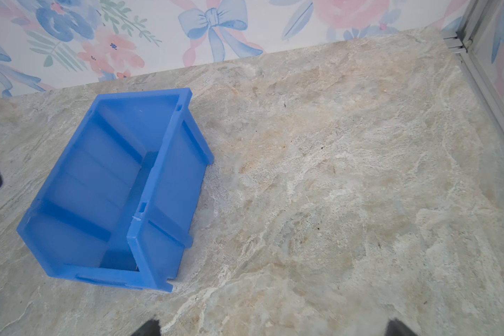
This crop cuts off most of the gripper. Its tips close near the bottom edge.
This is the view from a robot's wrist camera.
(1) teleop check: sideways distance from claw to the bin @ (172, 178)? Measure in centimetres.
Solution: About 12.8 centimetres left, I think.
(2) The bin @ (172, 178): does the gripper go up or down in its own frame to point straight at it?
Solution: The gripper should go down.
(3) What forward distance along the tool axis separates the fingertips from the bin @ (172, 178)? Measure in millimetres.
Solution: 221 millimetres.
